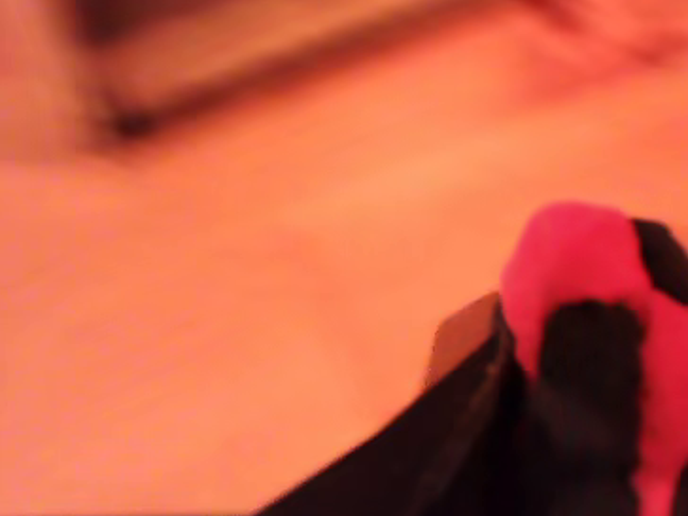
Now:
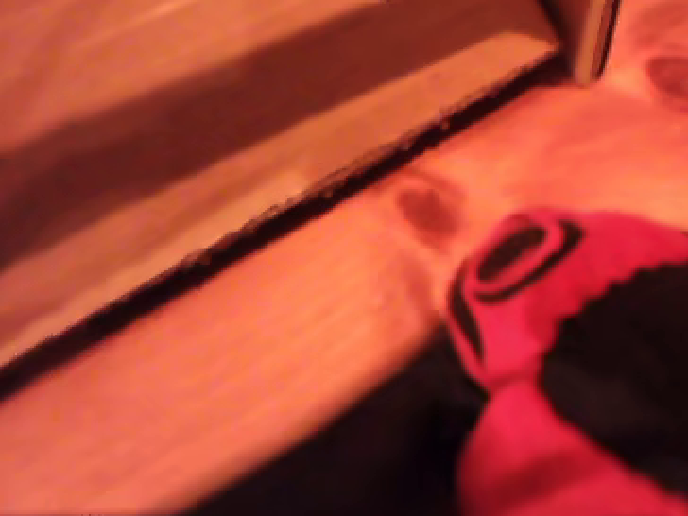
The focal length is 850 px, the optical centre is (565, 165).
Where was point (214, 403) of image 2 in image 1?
[394, 125]
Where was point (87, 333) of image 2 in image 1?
[293, 62]
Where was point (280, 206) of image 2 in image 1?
out of view
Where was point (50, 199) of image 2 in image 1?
out of view
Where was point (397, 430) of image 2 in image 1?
on the gripper
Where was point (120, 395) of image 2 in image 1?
[320, 109]
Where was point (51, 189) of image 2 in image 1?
out of view
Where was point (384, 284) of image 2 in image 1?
[526, 60]
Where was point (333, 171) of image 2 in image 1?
out of view
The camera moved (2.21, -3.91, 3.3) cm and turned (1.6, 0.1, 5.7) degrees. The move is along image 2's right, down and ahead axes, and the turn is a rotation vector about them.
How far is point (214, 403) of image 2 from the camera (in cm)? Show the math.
In image 1: (394, 125)
Lens distortion: small
Corrected for the turn = (394, 125) rotated by (-1.6, -0.1, -5.7) degrees = (391, 166)
Shift in y = 166 - 403 = -237 px
Pixels from centre = 166 - 165 = 1 px
Depth = (focal length × move down - pixels from centre × move ahead) / shift = (850 × (-3.91) - 1 × 3.3) / (-237) = (-3323.5 - 3.3) / (-237) = -3326.8 / (-237) = 14.0 cm
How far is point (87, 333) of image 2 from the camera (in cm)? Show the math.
In image 1: (293, 62)
Lens distortion: small
Corrected for the turn = (293, 62) rotated by (-1.6, -0.1, -5.7) degrees = (284, 113)
Shift in y = 113 - 333 = -220 px
Pixels from centre = 113 - 165 = -52 px
Depth = (focal length × move down - pixels from centre × move ahead) / shift = (850 × (-3.91) - (-52) × 3.3) / (-220) = (-3323.5 - (-171.6)) / (-220) = -3151.9 / (-220) = 14.3 cm
